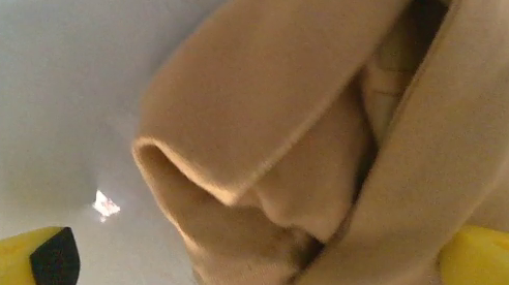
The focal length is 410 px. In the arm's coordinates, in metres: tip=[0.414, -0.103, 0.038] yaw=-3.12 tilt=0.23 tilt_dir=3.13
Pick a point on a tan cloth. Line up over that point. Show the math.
Tan cloth: pixel (337, 76)
Going straight down, the gripper lands at: (256, 245)
Gap right in the image: about 0.018 m
Gap up in the image: about 0.039 m
Image right, in the arm's axes = (cos(yaw), sin(yaw)) = (cos(-3.12), sin(-3.12)) = (-1.000, -0.022)
Image up, in the arm's axes = (-sin(yaw), cos(yaw)) = (0.022, -1.000)
Move = gap right * image right + gap up * image up = 0.018 * (-1.000, -0.022) + 0.039 * (0.022, -1.000) = (-0.017, -0.039) m
New position = tip + move = (0.414, -0.103) + (-0.017, -0.039) = (0.397, -0.142) m
Distance to move = sqrt((-0.017)^2 + (-0.039)^2) = 0.043 m
Lined up before moving (within 0.02 m)? 0.043 >= 0.02, so no
